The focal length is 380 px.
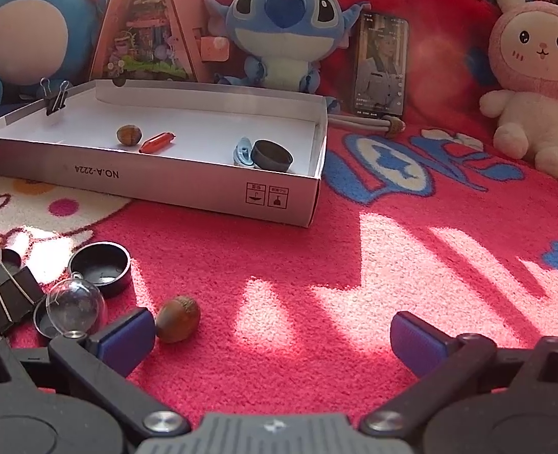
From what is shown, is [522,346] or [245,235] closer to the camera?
[522,346]

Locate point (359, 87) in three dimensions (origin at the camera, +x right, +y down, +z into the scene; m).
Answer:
(0.113, -0.195, 0.503)

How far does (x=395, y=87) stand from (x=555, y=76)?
0.24 m

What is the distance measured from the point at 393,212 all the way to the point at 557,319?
0.465 feet

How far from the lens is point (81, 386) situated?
68 mm

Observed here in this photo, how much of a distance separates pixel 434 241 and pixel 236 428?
8.62 inches

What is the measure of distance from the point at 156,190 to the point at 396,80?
1.313 ft

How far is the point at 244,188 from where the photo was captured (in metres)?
0.24

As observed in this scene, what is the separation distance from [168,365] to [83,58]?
0.49 metres

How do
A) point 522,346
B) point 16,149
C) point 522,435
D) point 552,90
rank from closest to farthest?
point 522,435 < point 522,346 < point 16,149 < point 552,90

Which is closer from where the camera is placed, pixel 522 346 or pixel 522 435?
pixel 522 435

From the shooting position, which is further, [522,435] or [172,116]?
[172,116]

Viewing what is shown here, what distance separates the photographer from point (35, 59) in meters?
0.41

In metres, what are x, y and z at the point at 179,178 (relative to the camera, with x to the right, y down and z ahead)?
(-0.064, -0.031, 0.240)

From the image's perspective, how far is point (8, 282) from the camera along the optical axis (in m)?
0.15

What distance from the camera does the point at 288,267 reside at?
213 millimetres

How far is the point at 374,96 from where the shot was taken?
504mm

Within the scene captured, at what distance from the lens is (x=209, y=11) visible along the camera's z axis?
483mm

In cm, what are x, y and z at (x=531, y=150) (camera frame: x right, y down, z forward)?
(33.6, -9.9, 41.9)

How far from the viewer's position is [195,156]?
1.053ft

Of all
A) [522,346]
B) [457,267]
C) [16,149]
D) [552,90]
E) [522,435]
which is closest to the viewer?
[522,435]

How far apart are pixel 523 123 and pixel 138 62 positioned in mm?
529

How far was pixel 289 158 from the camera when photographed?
0.31 metres
